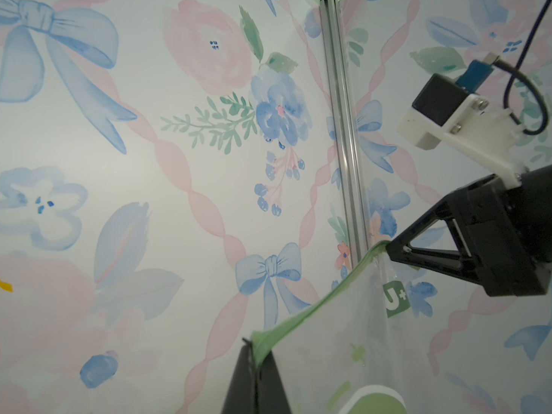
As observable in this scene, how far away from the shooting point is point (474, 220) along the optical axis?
0.603 ft

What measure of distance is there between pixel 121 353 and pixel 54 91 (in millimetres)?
257

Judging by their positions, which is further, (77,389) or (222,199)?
(222,199)

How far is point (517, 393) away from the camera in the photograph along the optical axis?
40.3 centimetres

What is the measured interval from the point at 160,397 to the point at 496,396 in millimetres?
499

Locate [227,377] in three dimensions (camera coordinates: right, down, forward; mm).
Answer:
(-63, 205, 317)

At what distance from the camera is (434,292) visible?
18.84 inches

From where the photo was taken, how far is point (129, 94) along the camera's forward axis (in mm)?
292

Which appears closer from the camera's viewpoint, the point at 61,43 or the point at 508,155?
the point at 508,155

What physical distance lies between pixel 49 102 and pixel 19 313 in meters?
0.186

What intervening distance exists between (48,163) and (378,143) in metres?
0.547

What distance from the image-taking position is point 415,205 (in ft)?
1.646

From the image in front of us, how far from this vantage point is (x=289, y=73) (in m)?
0.518

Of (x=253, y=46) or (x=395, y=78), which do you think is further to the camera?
(x=395, y=78)

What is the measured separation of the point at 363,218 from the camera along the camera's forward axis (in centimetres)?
56.2

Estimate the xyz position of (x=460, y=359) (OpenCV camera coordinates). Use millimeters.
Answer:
(310, 242, 451)

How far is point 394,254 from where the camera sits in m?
0.256

